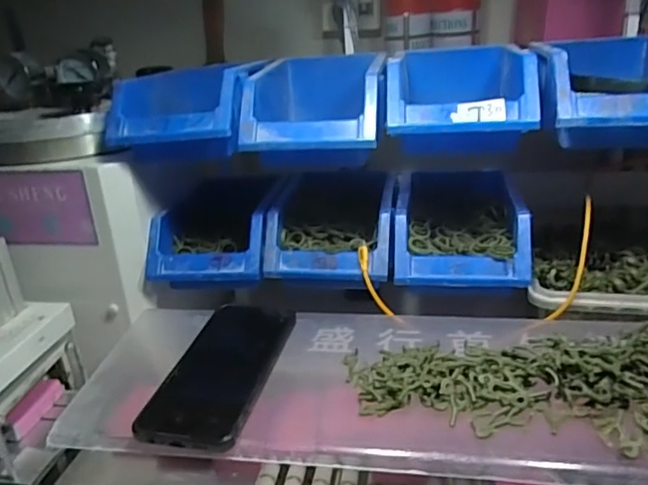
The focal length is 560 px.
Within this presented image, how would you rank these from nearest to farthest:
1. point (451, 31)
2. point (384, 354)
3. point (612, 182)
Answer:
1. point (384, 354)
2. point (612, 182)
3. point (451, 31)

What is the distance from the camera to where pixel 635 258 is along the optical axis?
1.727ft

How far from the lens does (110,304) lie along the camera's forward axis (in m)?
0.57

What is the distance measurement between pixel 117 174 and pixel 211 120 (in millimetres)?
111

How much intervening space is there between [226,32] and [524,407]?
2.305ft

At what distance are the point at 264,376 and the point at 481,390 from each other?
0.16 meters

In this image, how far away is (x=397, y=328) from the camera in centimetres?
49.2

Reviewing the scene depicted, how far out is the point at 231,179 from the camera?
0.70 m

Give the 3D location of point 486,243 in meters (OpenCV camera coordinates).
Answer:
(0.155, 0.001, 0.535)

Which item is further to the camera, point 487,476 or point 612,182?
point 612,182

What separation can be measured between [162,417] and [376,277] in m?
0.23

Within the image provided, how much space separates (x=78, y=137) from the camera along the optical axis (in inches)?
23.23

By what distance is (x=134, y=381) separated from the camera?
44.9 centimetres

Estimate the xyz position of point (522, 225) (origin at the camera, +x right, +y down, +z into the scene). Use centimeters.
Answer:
(17.8, -1.6, 50.2)

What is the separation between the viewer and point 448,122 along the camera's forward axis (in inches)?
17.87

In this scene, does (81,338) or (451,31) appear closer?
(81,338)

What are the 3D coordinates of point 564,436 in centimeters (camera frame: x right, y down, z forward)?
(15.6, 12.6, 36.2)

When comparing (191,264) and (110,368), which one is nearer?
(110,368)

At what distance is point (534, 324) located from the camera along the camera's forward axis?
1.585 feet

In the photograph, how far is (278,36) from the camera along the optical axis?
86.4cm

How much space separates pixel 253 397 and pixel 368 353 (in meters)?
0.10

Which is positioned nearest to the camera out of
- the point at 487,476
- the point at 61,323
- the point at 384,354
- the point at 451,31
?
the point at 487,476

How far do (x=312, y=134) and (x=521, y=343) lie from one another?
24.7cm
